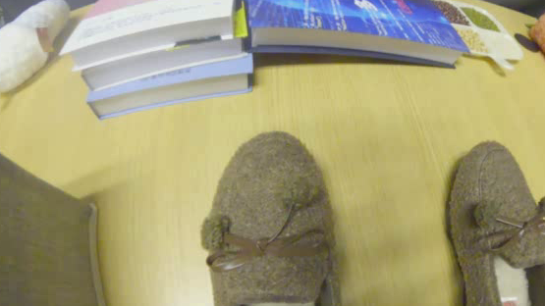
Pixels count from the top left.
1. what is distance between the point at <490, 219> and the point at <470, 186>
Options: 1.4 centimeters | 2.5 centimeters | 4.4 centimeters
4.4 centimeters
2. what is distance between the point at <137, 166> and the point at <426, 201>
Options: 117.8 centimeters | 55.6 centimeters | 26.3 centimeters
26.3 centimeters
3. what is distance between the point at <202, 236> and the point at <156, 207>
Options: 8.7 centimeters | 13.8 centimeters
8.7 centimeters
